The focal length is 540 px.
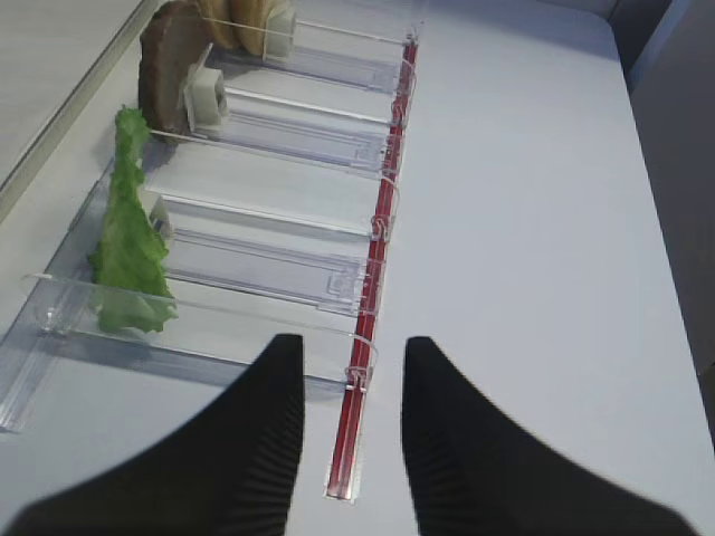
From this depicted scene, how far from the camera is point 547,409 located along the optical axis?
0.305 metres

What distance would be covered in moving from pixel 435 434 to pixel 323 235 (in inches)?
10.89

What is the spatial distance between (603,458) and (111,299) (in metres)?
0.275

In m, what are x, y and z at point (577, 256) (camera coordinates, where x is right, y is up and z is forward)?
(0.148, -0.004, 0.374)

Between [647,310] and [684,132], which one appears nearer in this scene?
[647,310]

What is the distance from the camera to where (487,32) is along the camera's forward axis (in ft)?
1.725

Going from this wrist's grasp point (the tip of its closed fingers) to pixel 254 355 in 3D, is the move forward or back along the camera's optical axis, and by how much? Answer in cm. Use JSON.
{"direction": "forward", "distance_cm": 17.9}

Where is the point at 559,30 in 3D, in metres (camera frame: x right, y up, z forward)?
(0.196, 0.218, 0.544)

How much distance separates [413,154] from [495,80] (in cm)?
12.9

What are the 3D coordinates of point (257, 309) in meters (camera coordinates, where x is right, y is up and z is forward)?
(-0.060, -0.034, 0.319)

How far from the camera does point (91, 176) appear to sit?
36.2 centimetres

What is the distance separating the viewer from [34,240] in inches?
12.93

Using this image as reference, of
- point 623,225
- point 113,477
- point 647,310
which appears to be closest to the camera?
point 113,477

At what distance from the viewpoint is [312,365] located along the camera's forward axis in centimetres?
30.2

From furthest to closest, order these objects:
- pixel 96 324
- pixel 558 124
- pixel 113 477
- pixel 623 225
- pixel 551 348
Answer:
1. pixel 558 124
2. pixel 623 225
3. pixel 551 348
4. pixel 96 324
5. pixel 113 477

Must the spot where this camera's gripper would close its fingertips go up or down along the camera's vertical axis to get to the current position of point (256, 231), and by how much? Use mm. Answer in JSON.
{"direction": "up", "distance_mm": 38}

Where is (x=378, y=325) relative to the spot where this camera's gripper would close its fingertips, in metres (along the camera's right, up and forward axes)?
(0.011, -0.019, 0.200)

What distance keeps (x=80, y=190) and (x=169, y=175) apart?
0.055 meters

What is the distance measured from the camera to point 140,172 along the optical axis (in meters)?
0.240

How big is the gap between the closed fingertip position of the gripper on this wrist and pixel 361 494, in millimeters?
171

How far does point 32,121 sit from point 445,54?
1.103 feet

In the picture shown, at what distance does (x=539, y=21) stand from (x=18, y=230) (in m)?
0.492

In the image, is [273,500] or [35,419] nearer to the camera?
[273,500]

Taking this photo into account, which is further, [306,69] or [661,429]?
[306,69]

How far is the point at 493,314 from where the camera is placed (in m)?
0.338

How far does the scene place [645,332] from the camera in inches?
13.56

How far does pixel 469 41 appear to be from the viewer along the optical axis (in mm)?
513
